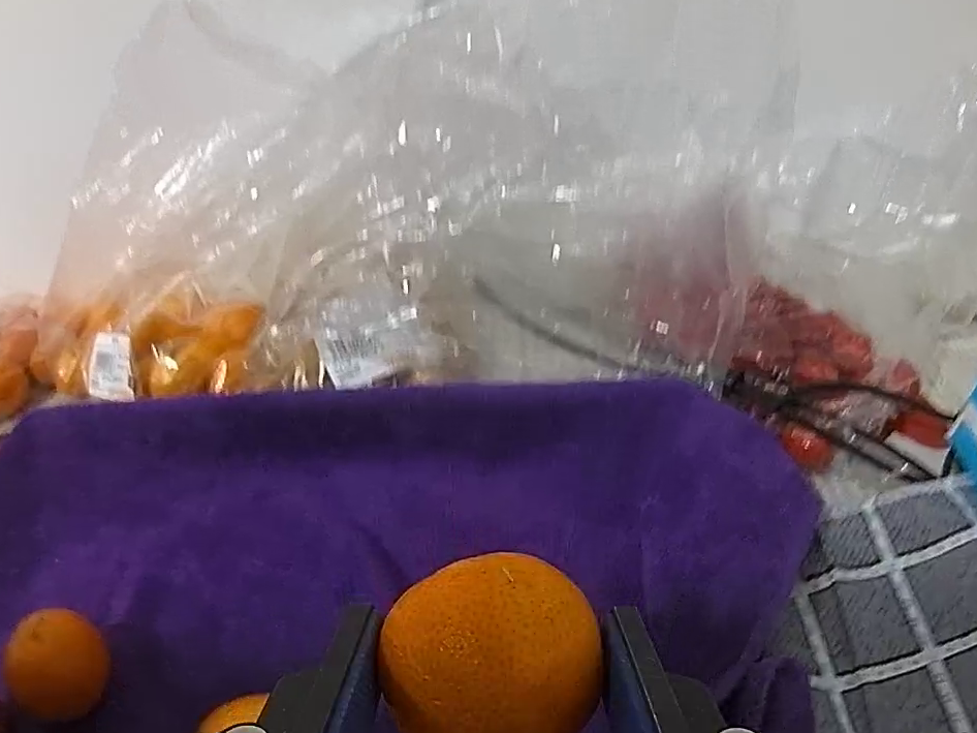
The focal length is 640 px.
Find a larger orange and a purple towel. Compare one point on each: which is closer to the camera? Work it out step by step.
Larger orange: pixel (489, 653), depth ≈ 9.8 cm
Purple towel: pixel (213, 532), depth ≈ 24.1 cm
Depths: 9.8 < 24.1
Answer: larger orange
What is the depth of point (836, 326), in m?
0.272
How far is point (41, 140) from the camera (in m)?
0.318
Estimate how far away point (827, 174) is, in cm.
30.4
